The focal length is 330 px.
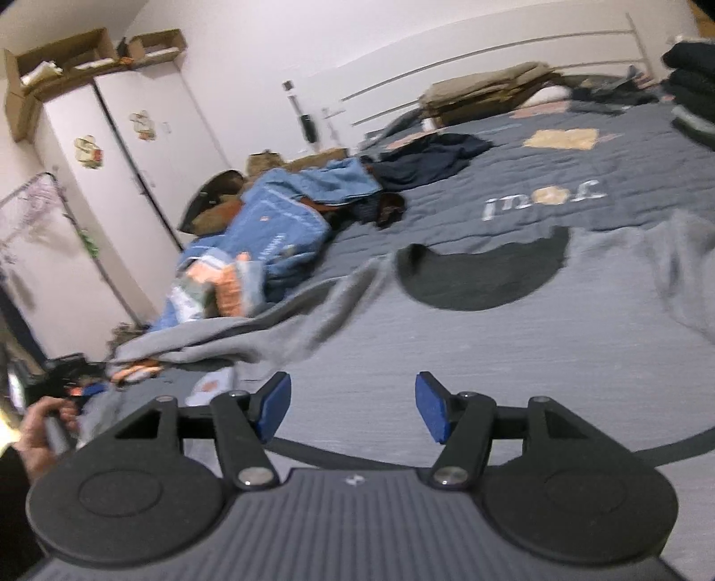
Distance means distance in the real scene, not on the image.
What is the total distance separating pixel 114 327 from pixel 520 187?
2.445 m

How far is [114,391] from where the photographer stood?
504 mm

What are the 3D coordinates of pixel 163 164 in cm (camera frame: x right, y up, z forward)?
(-128.9, 92.0, 186.5)

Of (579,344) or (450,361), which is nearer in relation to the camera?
(579,344)

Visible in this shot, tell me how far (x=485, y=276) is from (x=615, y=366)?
0.592 ft

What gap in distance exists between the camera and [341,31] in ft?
4.767

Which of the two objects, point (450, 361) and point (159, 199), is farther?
point (159, 199)

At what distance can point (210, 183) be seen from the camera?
104.8 centimetres

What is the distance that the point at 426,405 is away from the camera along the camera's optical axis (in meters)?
0.107

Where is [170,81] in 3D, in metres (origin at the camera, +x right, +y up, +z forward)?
(-1.405, 1.679, 1.860)

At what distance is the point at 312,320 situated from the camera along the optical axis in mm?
406

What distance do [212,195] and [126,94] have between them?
156.3 cm

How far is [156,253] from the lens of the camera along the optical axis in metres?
1.841

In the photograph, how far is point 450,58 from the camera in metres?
1.311

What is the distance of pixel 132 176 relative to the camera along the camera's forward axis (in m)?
1.680

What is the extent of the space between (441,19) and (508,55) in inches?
15.60

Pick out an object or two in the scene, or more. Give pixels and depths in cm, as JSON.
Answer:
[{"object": "bed", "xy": [626, 170], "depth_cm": 39.0}, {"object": "sweatshirt", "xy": [402, 349], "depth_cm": 30.5}]

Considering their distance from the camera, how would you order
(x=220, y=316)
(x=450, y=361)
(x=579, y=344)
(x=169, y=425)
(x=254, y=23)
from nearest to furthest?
1. (x=169, y=425)
2. (x=579, y=344)
3. (x=450, y=361)
4. (x=220, y=316)
5. (x=254, y=23)
